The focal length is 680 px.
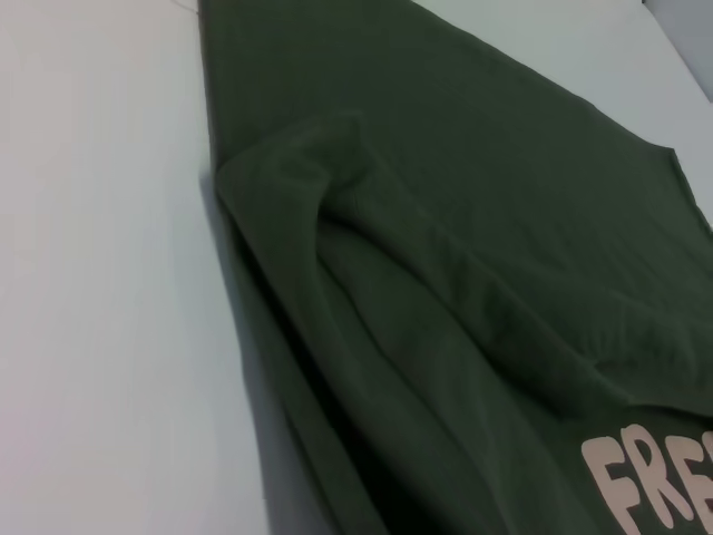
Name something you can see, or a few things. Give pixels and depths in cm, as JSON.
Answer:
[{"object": "shirt", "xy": [368, 280], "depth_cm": 28.1}]

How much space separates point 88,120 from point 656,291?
1.275ft

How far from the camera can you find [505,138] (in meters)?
0.462

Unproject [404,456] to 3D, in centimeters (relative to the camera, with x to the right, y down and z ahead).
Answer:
(1.9, 6.3, 23.3)

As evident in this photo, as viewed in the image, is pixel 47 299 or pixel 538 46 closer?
pixel 47 299

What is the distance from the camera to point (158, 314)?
0.703 ft

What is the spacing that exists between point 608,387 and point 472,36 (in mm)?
308

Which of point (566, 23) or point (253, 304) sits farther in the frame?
point (566, 23)

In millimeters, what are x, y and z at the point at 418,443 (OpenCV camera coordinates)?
(24, 60, 240)

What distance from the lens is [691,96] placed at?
36.52 inches

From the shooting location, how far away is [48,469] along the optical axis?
17.0 cm

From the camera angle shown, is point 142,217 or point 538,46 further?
point 538,46

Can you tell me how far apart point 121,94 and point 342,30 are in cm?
18.2

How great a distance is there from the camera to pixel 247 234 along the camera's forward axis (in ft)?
0.817

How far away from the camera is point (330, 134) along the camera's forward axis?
319mm

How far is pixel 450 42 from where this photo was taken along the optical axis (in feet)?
1.630

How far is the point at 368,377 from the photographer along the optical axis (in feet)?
0.810

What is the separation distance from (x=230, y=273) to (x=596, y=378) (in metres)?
0.182
